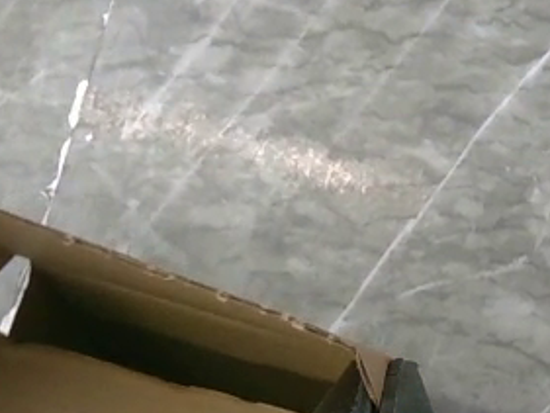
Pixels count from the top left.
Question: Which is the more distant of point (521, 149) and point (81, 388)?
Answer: Point (521, 149).

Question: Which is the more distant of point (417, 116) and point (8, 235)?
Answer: Point (417, 116).

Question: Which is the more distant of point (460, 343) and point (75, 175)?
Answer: Point (75, 175).

